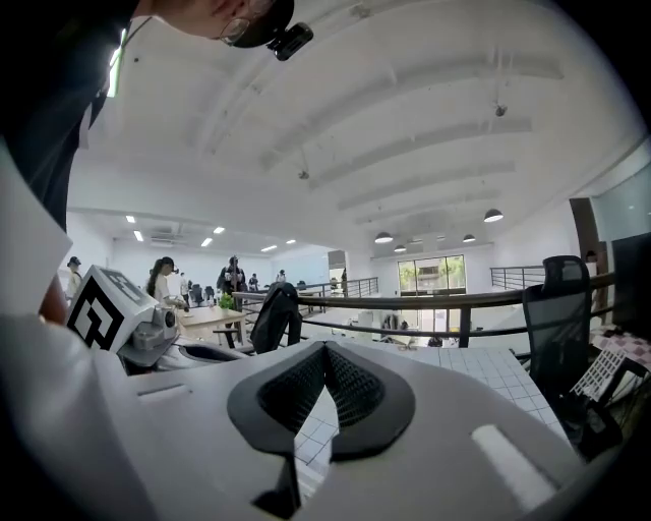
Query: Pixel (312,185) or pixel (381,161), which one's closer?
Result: pixel (381,161)
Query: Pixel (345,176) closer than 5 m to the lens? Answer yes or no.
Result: yes
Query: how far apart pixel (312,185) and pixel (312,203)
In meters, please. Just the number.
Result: 0.61
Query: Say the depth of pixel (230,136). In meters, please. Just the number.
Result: 1.58
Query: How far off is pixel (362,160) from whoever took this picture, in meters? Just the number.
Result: 2.50
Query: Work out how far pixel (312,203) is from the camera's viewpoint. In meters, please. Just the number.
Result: 3.66
